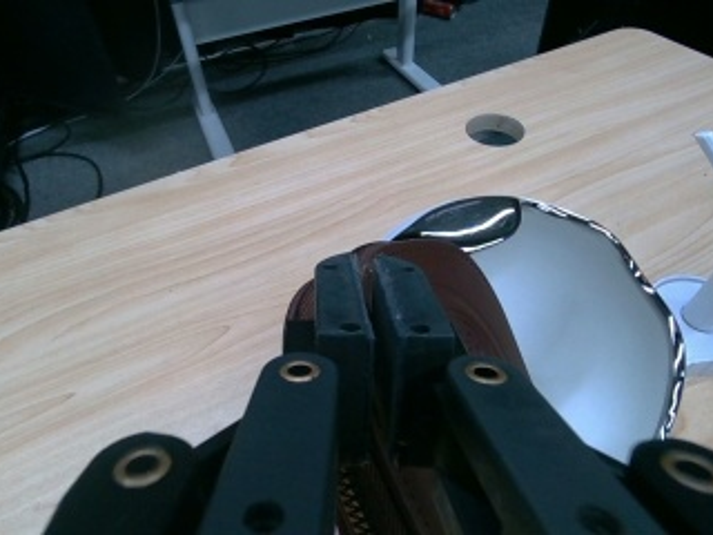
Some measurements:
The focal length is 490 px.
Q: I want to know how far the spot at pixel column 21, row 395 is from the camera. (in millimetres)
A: That's 271 millimetres.
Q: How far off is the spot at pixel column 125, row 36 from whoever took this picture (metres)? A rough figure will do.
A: I'd estimate 1.59 metres.
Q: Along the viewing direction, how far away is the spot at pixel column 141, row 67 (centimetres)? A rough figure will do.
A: Around 171 centimetres.
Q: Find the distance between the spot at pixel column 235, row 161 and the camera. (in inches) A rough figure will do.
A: Estimated at 16 inches.
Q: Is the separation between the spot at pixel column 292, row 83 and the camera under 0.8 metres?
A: no
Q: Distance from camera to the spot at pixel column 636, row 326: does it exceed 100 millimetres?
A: yes
